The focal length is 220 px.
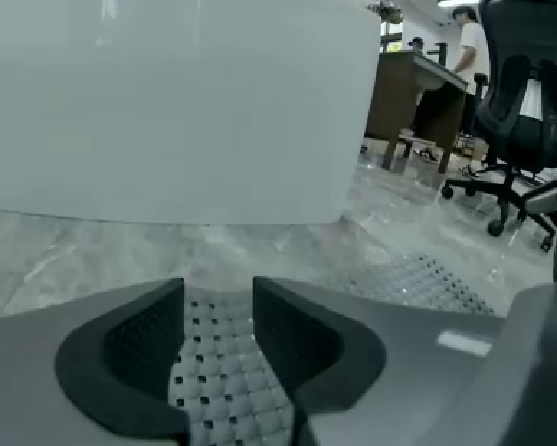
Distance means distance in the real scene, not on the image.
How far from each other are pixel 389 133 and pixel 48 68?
1.644 meters

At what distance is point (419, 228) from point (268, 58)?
717mm

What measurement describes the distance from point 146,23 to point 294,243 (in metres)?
0.578

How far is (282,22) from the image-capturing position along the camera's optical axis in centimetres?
32.9

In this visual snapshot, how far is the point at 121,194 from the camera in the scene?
1.365ft

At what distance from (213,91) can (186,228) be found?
1.076 ft

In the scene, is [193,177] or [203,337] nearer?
[203,337]

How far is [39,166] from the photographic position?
0.991ft

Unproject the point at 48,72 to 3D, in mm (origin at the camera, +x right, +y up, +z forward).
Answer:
(-448, 283, 210)

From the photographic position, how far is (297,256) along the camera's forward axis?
1.658 ft

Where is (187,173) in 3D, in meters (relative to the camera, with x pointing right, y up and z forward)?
(-0.199, 0.107, 0.442)

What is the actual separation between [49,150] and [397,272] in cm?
85.0

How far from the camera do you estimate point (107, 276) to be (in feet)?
1.062

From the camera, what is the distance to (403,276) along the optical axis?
1.652ft

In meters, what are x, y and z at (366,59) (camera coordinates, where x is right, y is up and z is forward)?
(0.234, 0.377, 0.436)

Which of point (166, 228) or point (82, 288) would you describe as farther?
point (166, 228)

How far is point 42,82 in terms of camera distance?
21.4cm

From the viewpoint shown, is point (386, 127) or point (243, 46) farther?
point (386, 127)

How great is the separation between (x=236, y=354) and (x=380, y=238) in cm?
51.1

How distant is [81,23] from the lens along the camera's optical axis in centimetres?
18.9

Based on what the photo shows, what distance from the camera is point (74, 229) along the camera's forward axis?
381 millimetres
